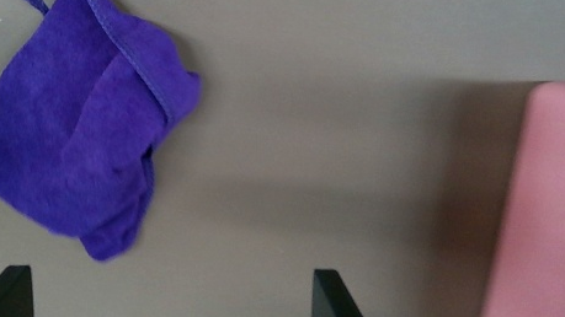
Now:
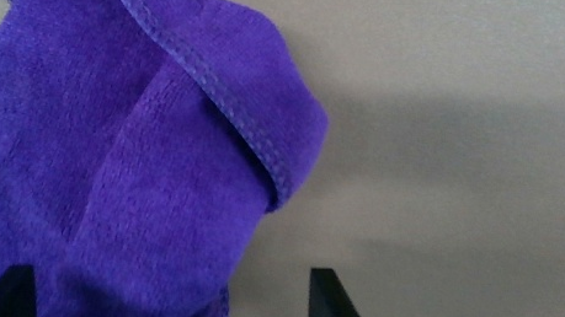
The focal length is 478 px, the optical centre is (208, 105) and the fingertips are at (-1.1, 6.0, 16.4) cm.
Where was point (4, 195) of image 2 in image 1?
[38, 114]
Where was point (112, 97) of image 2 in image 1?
[93, 67]
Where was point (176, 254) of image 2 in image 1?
[117, 139]
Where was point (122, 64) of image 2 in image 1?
[99, 51]
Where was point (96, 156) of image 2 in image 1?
[84, 96]
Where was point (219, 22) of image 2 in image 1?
[143, 35]
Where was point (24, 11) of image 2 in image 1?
[50, 22]
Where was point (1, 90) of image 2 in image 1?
[39, 61]
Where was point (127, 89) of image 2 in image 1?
[101, 63]
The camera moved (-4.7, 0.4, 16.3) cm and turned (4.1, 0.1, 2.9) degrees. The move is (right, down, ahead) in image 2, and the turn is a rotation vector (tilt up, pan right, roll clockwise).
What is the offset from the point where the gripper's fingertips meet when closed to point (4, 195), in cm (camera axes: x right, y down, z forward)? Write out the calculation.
In image 1: (38, 114)
Lens distortion: small
Corrected for the turn = (38, 114) rotated by (-4.1, -0.1, -2.9) degrees = (38, 157)
Parallax in y = 157 - 195 = -38 px
Pixels from centre = 157 - 105 = 52 px
Depth = (focal length · move down - pixels from centre · move ahead) / parallax = (478 · 0.4 - 52 · 16.3) / (-38) = (191.2 - 847.6) / (-38) = -656.4 / (-38) = 17.3 cm
Right of the camera = (x - centre x) · depth / focal length = (4 - 208) · 17.3 / 478 = -7.4 cm
Down from the camera = (y - centre y) · depth / focal length = (195 - 105) · 17.3 / 478 = 3.3 cm
From the fingertips = (right, down, depth) - fingertips = (-7.4, 3.3, 17.3) - (-1.1, 6.0, 16.4) = (-6.3, -2.7, 0.9) cm
Between the fingers? no
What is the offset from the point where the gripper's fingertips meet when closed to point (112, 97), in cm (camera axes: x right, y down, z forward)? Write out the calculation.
In image 1: (93, 67)
Lens distortion: small, but the point shifts too little to triangulate reliably
Depth ≈ 15.5 cm
Right of the camera = (x - centre x) · depth / focal length = (112 - 208) · 15.5 / 478 = -3.1 cm
Down from the camera = (y - centre y) · depth / focal length = (97 - 105) · 15.5 / 478 = -0.3 cm
From the fingertips = (right, down, depth) - fingertips = (-3.1, -0.3, 15.5) - (-1.1, 6.0, 16.4) = (-2.0, -6.3, -0.9) cm
Between the fingers? no
